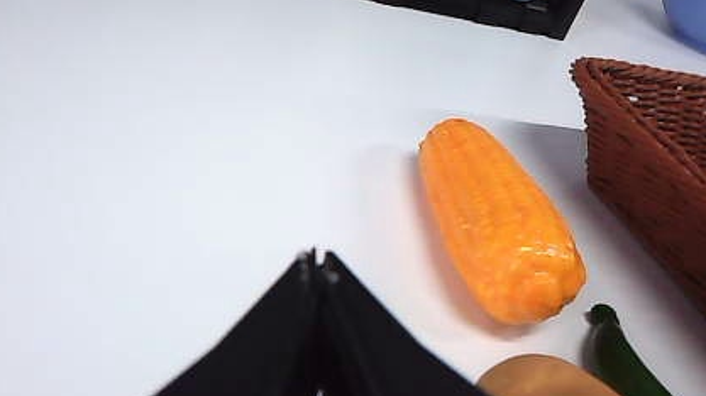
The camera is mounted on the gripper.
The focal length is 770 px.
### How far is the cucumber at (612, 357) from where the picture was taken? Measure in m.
0.309

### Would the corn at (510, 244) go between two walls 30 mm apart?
no

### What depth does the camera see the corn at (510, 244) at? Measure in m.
0.299

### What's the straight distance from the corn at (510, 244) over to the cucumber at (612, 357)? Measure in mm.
64

